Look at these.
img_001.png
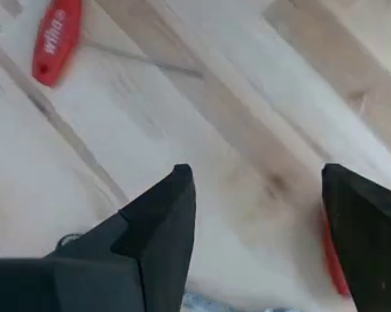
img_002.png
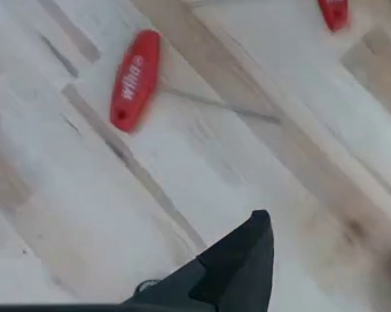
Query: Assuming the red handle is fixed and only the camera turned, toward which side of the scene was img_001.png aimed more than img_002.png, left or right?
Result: Right.
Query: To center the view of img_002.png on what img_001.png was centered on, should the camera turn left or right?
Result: Right.
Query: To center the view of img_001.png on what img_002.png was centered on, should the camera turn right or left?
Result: Left.
